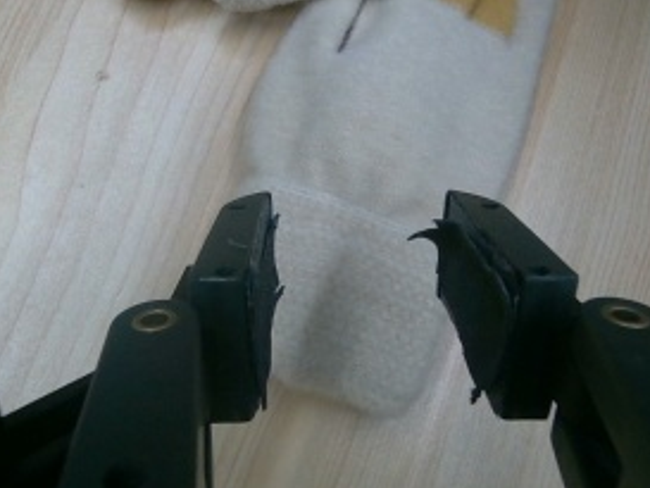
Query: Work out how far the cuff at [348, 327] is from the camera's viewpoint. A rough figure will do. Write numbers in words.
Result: fourteen centimetres
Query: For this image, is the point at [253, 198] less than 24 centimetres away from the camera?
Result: yes
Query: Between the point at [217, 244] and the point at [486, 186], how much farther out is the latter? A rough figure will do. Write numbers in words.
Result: eight centimetres
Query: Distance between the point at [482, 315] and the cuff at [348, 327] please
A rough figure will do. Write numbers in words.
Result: six centimetres
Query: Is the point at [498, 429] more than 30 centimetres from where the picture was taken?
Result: no
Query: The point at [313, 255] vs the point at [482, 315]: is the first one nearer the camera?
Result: no
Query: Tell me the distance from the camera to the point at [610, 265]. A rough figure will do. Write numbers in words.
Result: eighteen centimetres
